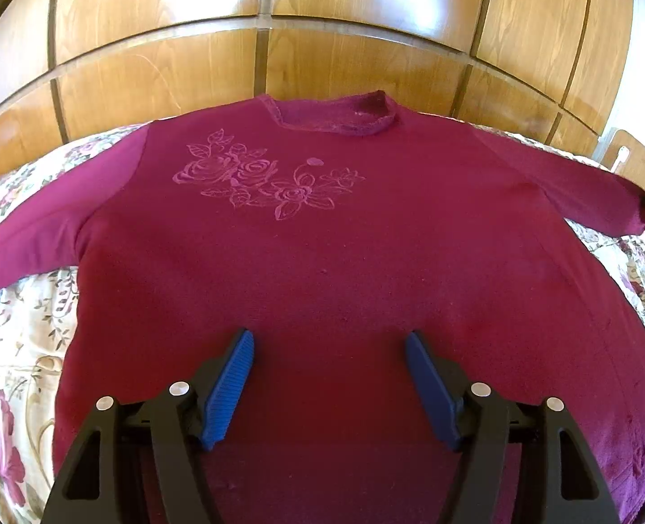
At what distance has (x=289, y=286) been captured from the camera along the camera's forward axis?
5.01 inches

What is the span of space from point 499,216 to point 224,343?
0.21 metres

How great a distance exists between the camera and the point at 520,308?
13.5cm

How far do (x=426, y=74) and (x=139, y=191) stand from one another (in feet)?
1.67

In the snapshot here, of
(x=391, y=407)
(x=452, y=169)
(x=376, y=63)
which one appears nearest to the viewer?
(x=391, y=407)

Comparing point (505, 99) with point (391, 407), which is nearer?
point (391, 407)

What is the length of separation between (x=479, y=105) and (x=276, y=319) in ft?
2.06

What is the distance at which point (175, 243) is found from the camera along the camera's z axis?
137 millimetres

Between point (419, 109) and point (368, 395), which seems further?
point (419, 109)

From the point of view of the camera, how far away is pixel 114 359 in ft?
0.31

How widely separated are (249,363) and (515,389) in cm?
12.5

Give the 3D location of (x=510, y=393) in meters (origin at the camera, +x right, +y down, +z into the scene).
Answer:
(0.090, 0.063, 0.099)

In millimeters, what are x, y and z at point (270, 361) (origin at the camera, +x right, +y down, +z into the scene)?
(-21, 40, 105)

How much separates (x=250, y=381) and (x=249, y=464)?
0.03 metres

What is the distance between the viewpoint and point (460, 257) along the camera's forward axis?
0.507 ft

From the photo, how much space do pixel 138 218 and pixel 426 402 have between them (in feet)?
0.60

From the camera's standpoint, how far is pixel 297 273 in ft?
0.43

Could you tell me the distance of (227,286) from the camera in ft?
0.40

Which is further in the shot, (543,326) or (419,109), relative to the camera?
(419,109)

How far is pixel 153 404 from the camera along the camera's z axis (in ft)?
0.20

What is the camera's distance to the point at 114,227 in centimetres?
14.0

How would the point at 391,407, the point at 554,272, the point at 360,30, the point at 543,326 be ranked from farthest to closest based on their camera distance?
1. the point at 360,30
2. the point at 554,272
3. the point at 543,326
4. the point at 391,407

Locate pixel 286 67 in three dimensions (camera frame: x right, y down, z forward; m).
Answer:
(-0.061, -0.316, 0.366)
